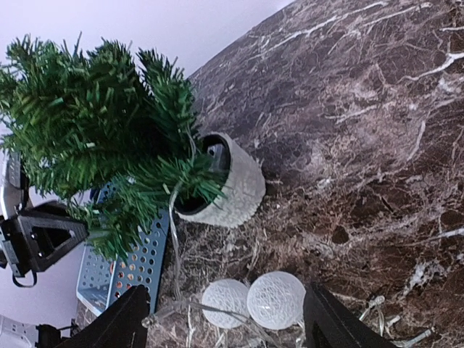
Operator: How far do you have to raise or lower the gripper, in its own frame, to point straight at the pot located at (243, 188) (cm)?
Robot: down: 3.2 cm
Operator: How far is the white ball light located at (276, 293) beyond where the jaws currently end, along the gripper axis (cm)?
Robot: 5.8 cm
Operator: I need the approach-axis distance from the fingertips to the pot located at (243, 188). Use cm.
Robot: 15.5 cm
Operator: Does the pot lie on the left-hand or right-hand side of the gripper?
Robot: right
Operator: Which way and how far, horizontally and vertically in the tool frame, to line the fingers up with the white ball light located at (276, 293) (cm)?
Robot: right: 4.0 cm / down: 7.5 cm
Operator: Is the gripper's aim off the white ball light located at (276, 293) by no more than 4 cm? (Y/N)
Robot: N
